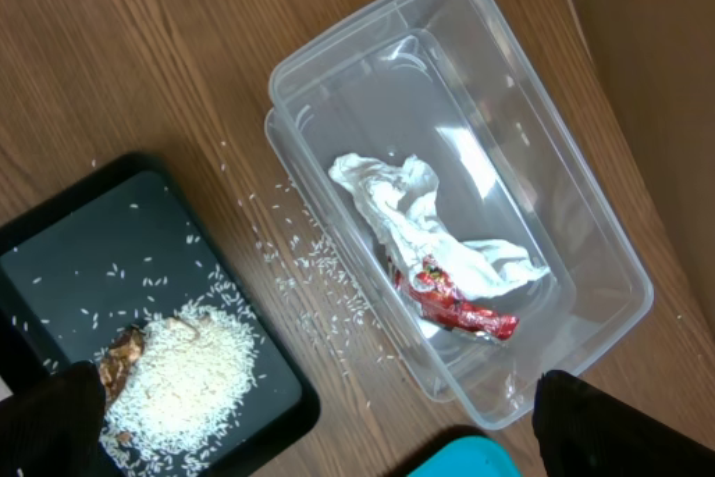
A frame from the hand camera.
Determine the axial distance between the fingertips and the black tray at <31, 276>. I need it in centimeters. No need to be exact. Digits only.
25

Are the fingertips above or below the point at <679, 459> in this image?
above

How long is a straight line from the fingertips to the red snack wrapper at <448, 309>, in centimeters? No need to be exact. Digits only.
33

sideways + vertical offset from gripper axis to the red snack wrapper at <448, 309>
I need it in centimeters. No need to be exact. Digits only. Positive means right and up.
11, -17

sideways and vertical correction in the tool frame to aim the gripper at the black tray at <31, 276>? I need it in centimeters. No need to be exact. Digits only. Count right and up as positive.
-24, -13

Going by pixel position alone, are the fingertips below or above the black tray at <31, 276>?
below

